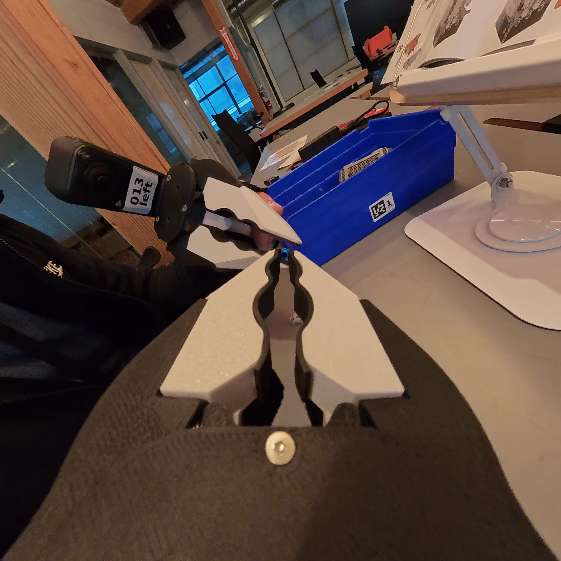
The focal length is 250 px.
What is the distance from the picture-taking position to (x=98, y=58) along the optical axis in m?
3.224

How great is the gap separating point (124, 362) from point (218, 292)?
1.102 feet

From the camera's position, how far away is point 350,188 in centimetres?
33.9

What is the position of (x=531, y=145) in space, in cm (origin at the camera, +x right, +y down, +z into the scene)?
(36.9, -19.8, 35.6)

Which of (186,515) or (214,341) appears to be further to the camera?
(214,341)

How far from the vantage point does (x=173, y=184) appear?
23.0cm

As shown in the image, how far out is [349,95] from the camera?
1504 mm

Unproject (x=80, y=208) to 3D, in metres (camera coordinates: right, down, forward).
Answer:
(-1.906, -0.690, 2.421)

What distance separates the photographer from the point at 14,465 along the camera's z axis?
0.204 m

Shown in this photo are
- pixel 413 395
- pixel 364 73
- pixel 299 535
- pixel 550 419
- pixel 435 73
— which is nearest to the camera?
pixel 299 535

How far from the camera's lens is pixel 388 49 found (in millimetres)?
3773

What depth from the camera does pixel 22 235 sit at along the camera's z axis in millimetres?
318

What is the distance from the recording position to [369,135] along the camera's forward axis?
51.1 cm

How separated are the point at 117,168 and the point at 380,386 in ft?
0.763

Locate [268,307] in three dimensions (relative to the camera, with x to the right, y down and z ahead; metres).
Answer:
(-0.004, 0.012, 0.106)

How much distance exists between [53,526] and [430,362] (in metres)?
0.088

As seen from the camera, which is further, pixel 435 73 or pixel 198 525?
pixel 435 73

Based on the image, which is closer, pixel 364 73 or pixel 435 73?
pixel 435 73

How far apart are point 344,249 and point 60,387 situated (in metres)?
0.385

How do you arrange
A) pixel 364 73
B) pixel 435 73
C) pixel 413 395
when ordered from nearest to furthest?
pixel 413 395 → pixel 435 73 → pixel 364 73

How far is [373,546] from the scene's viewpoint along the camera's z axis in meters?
0.039

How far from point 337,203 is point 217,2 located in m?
5.979

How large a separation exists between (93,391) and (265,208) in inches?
11.07
